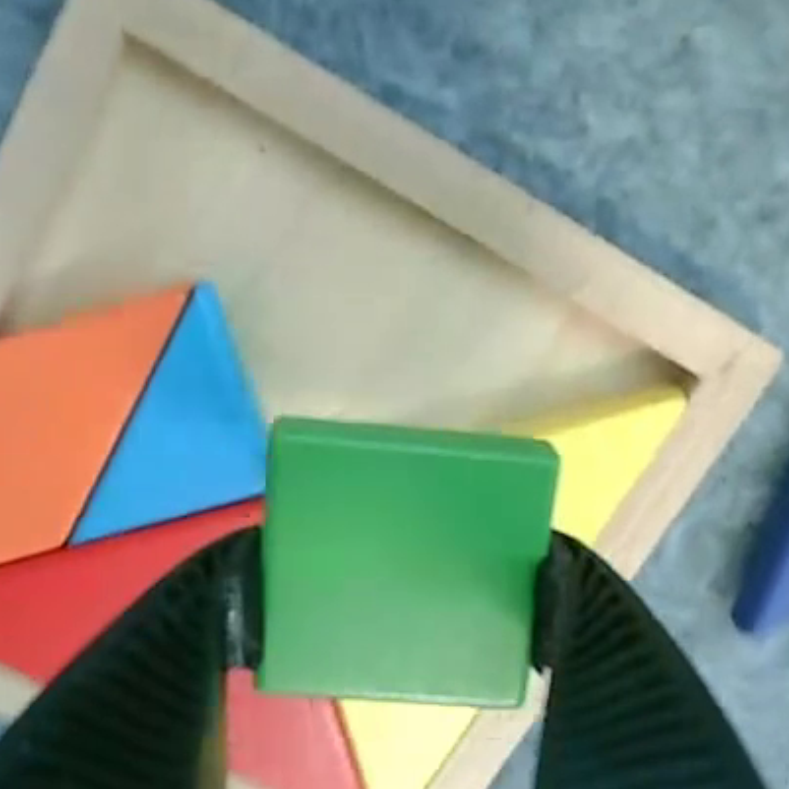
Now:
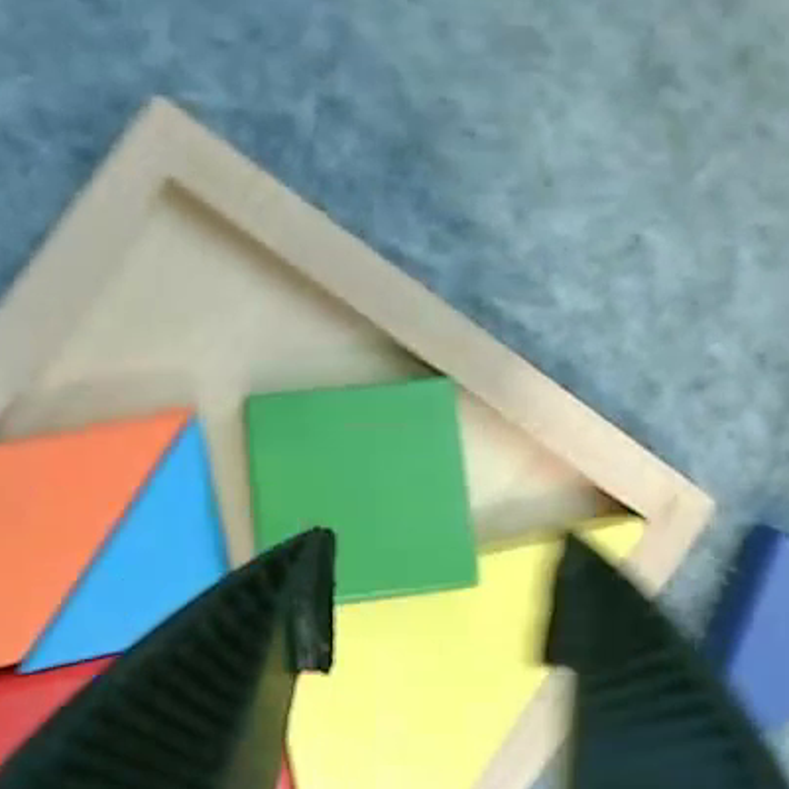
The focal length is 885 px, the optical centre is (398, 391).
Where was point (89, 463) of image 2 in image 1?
[90, 354]
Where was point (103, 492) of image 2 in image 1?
[108, 383]
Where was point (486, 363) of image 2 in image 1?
[504, 214]
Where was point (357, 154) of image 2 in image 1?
out of view
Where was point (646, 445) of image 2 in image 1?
[701, 289]
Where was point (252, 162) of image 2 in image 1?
[221, 2]
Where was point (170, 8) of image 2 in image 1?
out of view
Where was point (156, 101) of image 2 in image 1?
out of view
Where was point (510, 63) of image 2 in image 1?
out of view
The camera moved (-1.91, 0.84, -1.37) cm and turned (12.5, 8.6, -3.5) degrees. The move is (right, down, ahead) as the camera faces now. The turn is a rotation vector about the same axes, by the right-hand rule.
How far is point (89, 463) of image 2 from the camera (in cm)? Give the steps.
In image 1: (90, 354)
Lens distortion: small
Corrected for the turn = (90, 354) rotated by (-12.5, -8.6, 3.5) degrees = (-77, 528)
Parallax in x = -77 - 89 = -166 px
Pixels from centre = -77 - 398 = -475 px
Depth = (focal length * move right - pixels from centre * move ahead) / parallax = (885 * (-1.91) - (-475) * (-1.37)) / (-166) = (-1690.35 - 650.75) / (-166) = -2341.1 / (-166) = 14.1 cm
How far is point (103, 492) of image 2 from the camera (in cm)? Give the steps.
In image 1: (108, 383)
Lens distortion: small
Corrected for the turn = (108, 383) rotated by (-12.5, -8.6, 3.5) degrees = (-61, 561)
Parallax in x = -61 - 103 = -164 px
Pixels from centre = -61 - 398 = -459 px
Depth = (focal length * move right - pixels from centre * move ahead) / parallax = (885 * (-1.91) - (-459) * (-1.37)) / (-164) = (-1690.35 - 628.83) / (-164) = -2319.18 / (-164) = 14.1 cm
